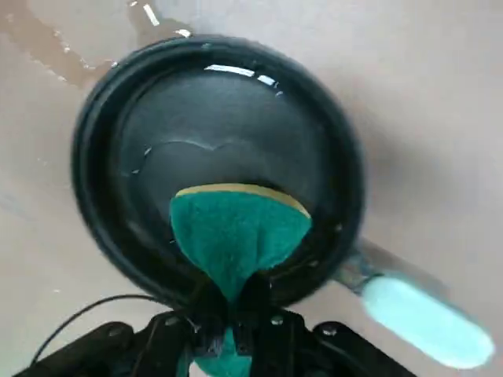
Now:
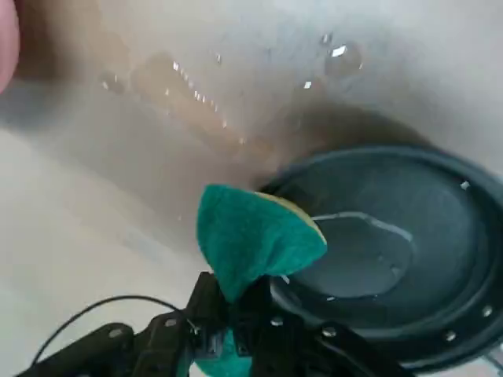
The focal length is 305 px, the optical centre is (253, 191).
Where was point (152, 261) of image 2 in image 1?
[25, 220]
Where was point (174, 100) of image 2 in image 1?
[16, 28]
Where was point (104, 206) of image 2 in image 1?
out of view
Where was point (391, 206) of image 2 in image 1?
[237, 126]
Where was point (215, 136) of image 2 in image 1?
[63, 65]
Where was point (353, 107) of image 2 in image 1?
[183, 21]
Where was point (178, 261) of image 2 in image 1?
[50, 215]
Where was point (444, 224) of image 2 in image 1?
[289, 140]
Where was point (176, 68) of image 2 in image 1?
out of view
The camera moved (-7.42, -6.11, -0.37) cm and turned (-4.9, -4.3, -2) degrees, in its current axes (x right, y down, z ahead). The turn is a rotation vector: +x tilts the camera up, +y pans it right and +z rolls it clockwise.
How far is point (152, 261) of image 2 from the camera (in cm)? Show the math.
Same point in image 1: (25, 220)
Lens distortion: small
Without the rotation = (25, 220) rotated by (4.9, 4.3, 2) degrees = (59, 186)
Shift in x = 59 - 152 = -93 px
Pixels from centre = 59 - 253 = -194 px
Depth = (focal length × move right - pixels from centre × move ahead) / shift = (305 × (-7.42) - (-194) × (-0.37)) / (-93) = (-2263.1 - 71.78) / (-93) = -2334.88 / (-93) = 25.1 cm
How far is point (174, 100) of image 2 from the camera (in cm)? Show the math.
Same point in image 1: (16, 28)
Lens distortion: small
Without the rotation = (16, 28) rotated by (4.9, 4.3, 2) degrees = (46, -5)
Shift in x = 46 - 174 = -128 px
Pixels from centre = 46 - 253 = -207 px
Depth = (focal length × move right - pixels from centre × move ahead) / shift = (305 × (-7.42) - (-207) × (-0.37)) / (-128) = (-2263.1 - 76.59) / (-128) = -2339.69 / (-128) = 18.3 cm
